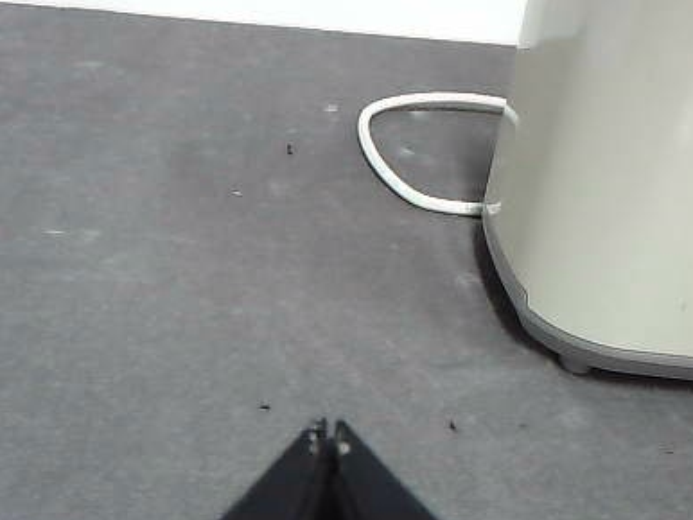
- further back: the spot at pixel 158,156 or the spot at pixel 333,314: spot at pixel 158,156
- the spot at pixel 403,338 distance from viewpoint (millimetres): 368
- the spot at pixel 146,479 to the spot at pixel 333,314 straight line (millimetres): 126
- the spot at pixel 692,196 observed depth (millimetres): 294
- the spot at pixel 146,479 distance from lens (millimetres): 282
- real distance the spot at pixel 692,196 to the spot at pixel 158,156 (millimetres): 323
